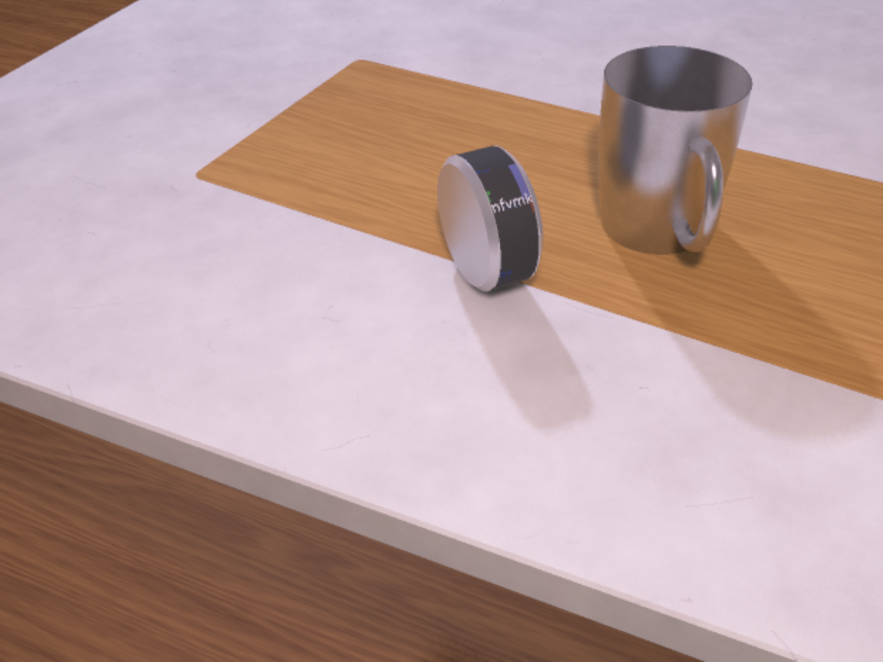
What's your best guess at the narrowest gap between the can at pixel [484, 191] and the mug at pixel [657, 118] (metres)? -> ~0.066 m
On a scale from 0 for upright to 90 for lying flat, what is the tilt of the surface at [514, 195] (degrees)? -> ~50°
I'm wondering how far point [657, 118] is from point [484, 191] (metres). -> ~0.110 m
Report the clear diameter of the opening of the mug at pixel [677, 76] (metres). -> ~0.086 m
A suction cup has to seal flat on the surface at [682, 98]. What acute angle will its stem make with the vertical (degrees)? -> ~87°
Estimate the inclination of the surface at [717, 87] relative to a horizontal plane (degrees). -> ~89°
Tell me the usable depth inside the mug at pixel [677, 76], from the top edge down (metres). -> ~0.105 m
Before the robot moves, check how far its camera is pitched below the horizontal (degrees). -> ~42°
